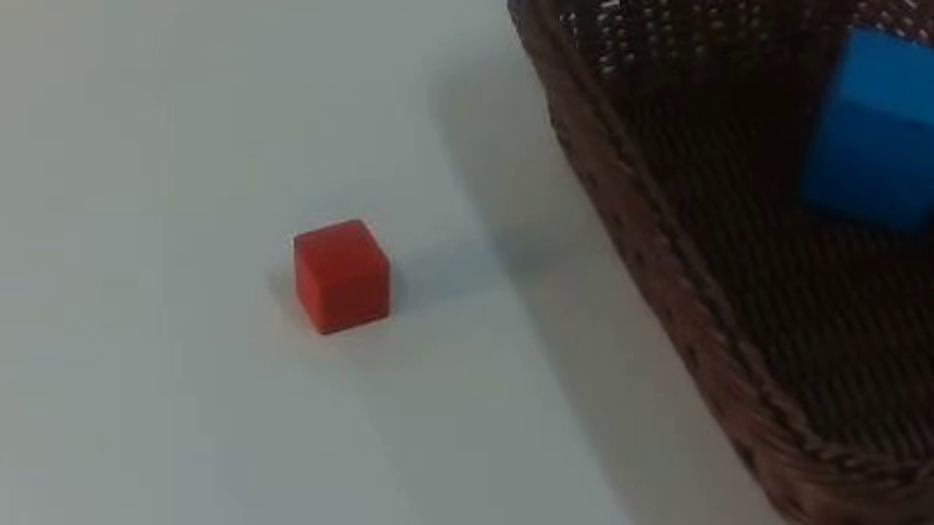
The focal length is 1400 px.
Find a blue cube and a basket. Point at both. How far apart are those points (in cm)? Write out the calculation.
Blue cube: pixel (893, 129), depth ≈ 52.8 cm
Basket: pixel (632, 207), depth ≈ 49.5 cm
Offset in the image plane ≈ 10.9 cm
Depth offset = 52.8 − 49.5 = 3.3 cm
Distance = √(offset in the image plane² + depth offset²) = √(10.9² + 3.3²) = 11.4 cm
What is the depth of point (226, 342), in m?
0.54
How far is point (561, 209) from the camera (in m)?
0.59
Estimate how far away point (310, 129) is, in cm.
62.5
